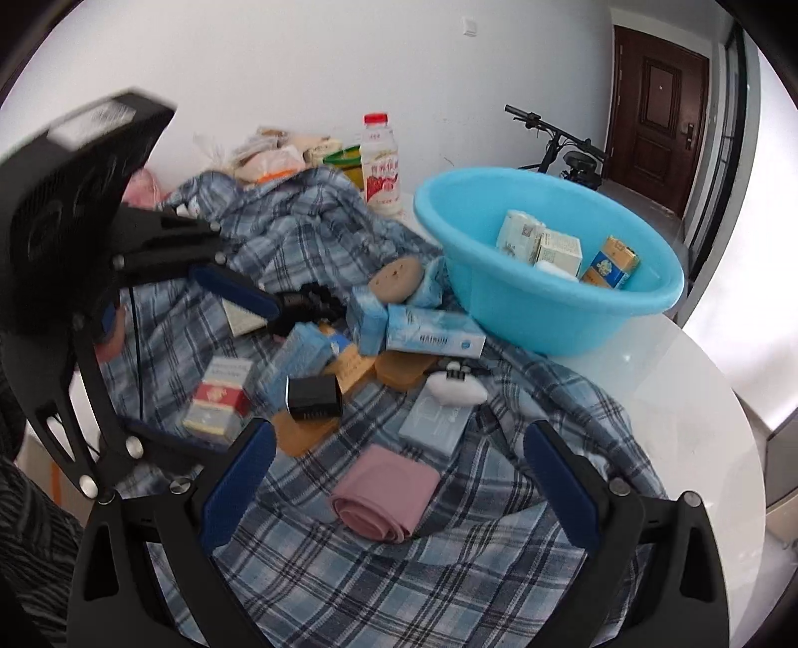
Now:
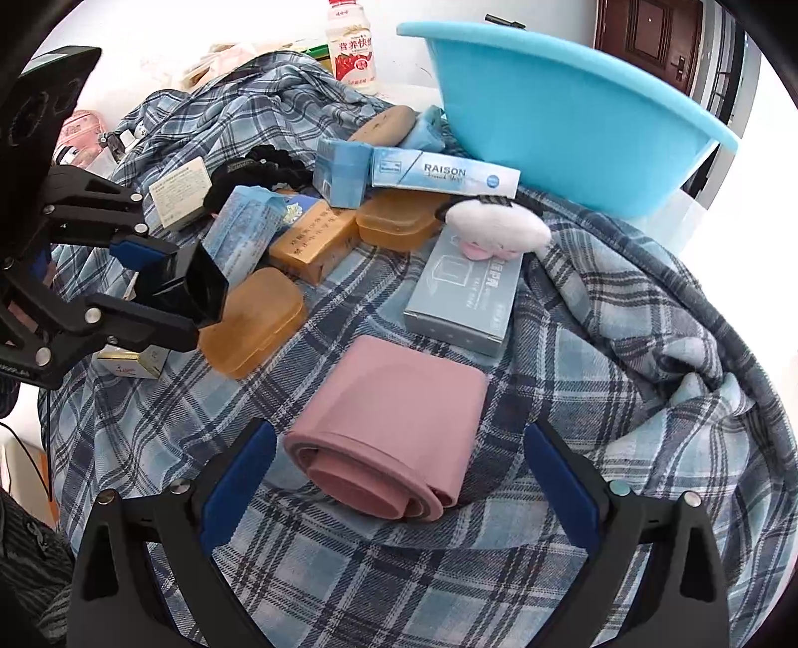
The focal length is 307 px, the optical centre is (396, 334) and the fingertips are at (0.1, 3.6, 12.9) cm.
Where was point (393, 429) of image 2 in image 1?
[384, 495]
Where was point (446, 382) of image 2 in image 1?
[416, 474]
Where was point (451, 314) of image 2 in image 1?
[424, 438]
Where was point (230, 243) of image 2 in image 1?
[294, 371]
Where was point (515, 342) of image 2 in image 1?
[461, 454]
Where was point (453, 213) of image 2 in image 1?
[429, 382]
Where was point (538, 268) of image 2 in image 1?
[486, 407]
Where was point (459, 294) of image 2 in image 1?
[430, 426]
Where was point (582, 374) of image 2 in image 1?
[497, 476]
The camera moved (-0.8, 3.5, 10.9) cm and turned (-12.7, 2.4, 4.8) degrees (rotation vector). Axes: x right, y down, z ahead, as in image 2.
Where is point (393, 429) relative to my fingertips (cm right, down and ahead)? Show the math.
Same point in image 1: (384, 495)
Lens distortion: too large to triangulate
Estimated depth ≈ 9.3 cm
Right of the camera = (x - centre x) × depth / focal length = (393 - 396) × 9.3 / 307 = -0.1 cm
Down from the camera = (y - centre y) × depth / focal length = (429 - 334) × 9.3 / 307 = 2.9 cm
Offset = (right, down, depth) - fingertips = (-0.1, 2.9, 9.3) - (0.1, 3.6, 12.9) = (-0.2, -0.7, -3.6) cm
Between the fingers? maybe
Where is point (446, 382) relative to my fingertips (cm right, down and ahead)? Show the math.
Same point in image 1: (416, 474)
Lens distortion: too large to triangulate
Estimated depth ≈ 11.5 cm
Right of the camera = (x - centre x) × depth / focal length = (446 - 396) × 11.5 / 307 = 1.9 cm
Down from the camera = (y - centre y) × depth / focal length = (382 - 334) × 11.5 / 307 = 1.8 cm
Offset = (right, down, depth) - fingertips = (1.9, 1.8, 11.5) - (0.1, 3.6, 12.9) = (1.8, -1.8, -1.4) cm
Between the fingers? no
